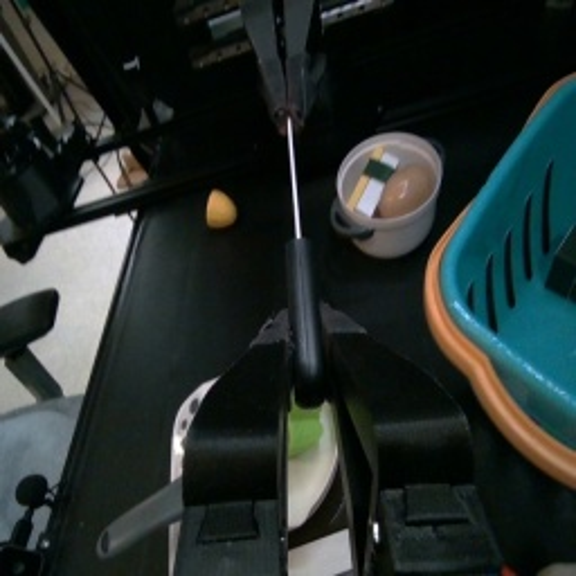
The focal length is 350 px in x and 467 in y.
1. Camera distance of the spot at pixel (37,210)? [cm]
The distance between the lens and the spot at pixel (37,210) is 53.9 cm.
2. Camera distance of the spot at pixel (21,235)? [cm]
The distance between the lens and the spot at pixel (21,235) is 54.6 cm.
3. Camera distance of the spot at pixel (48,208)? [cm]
The distance between the lens and the spot at pixel (48,208) is 54.6 cm.
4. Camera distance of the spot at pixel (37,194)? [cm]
The distance between the lens and the spot at pixel (37,194) is 53.4 cm.
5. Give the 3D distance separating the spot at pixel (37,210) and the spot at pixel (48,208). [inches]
The 3D distance between the spot at pixel (37,210) and the spot at pixel (48,208) comes to 0.6 in.
